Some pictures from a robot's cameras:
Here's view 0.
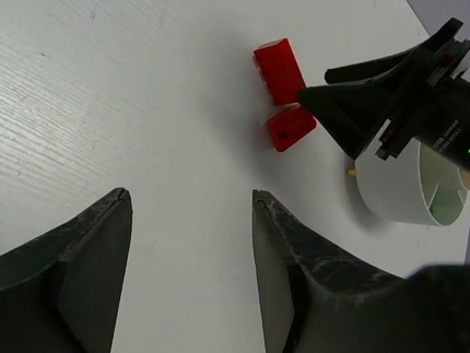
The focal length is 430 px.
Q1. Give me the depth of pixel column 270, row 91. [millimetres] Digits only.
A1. 452

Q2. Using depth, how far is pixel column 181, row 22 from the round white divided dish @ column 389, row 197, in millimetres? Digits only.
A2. 311

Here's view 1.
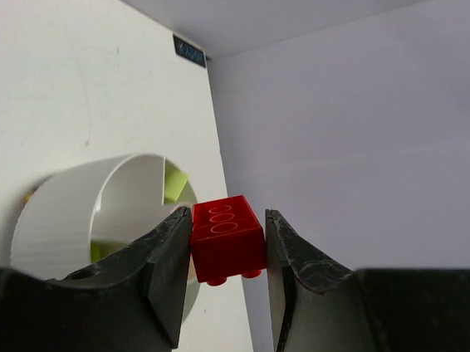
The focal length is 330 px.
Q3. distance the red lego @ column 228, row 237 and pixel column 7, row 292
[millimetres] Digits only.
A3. 103

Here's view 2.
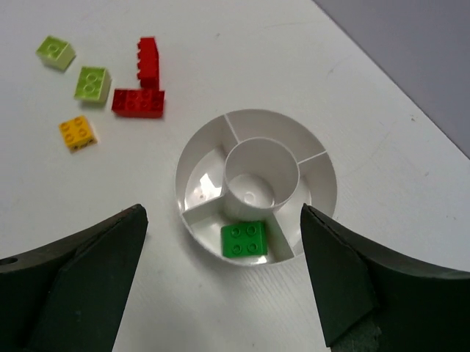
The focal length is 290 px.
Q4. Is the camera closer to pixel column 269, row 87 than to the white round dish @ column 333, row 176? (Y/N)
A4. N

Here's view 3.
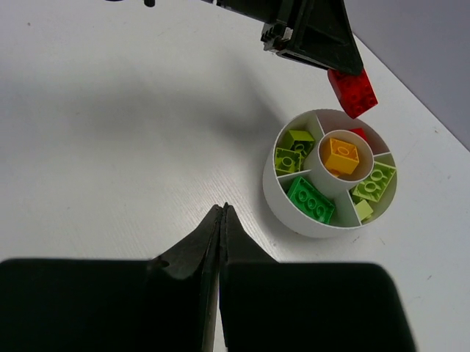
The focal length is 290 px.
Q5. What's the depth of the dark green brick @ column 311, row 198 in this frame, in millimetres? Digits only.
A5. 334

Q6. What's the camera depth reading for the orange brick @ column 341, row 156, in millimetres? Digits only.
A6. 303

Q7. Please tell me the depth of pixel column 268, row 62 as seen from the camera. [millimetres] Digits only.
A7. 493

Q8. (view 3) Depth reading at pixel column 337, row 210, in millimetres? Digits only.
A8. 341

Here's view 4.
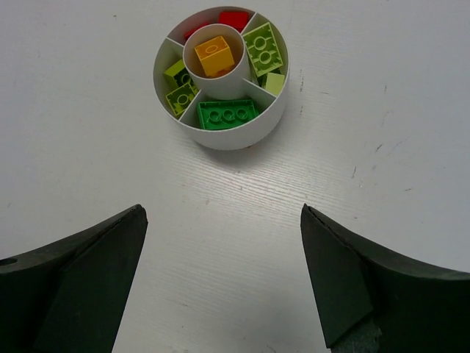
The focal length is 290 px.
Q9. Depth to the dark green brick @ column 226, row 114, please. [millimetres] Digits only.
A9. 317

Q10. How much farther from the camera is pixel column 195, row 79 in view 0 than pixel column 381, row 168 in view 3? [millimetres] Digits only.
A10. 56

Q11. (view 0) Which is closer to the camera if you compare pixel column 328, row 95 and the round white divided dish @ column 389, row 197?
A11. pixel column 328, row 95

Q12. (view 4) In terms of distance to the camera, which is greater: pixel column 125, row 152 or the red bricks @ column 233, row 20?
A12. pixel column 125, row 152

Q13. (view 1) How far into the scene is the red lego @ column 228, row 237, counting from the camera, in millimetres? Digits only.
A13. 136

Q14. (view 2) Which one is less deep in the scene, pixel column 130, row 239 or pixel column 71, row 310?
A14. pixel column 71, row 310

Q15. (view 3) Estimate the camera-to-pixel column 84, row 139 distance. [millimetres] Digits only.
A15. 408

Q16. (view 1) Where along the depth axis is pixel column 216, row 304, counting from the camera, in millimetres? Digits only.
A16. 529

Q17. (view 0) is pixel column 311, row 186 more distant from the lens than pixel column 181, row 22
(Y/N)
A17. Y

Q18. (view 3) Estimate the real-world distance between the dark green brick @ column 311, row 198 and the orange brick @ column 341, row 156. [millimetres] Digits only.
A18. 61

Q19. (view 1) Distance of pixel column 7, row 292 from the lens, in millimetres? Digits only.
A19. 36

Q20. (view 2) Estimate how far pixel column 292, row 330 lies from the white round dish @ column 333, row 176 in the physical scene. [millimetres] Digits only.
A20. 172

